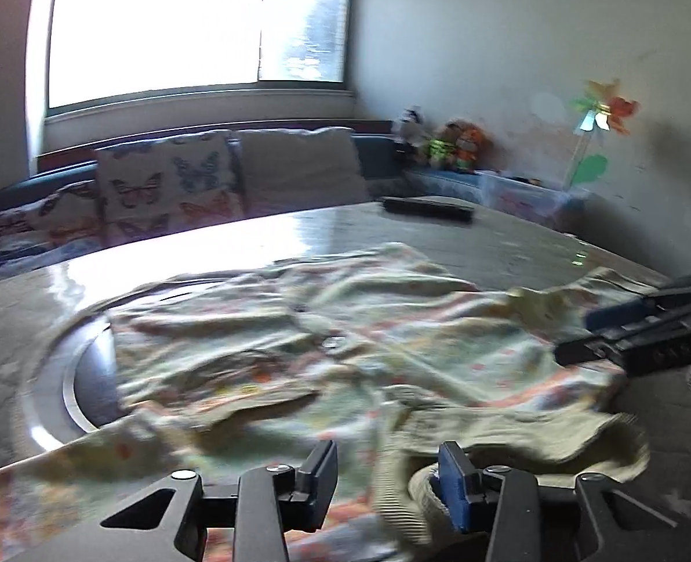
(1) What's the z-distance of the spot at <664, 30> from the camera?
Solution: Approx. 1.12 m.
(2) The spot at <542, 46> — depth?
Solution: Approx. 1.64 m.
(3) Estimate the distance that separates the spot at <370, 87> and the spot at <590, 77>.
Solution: Approx. 1.59 m.
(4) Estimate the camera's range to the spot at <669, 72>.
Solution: Approx. 1.17 m.
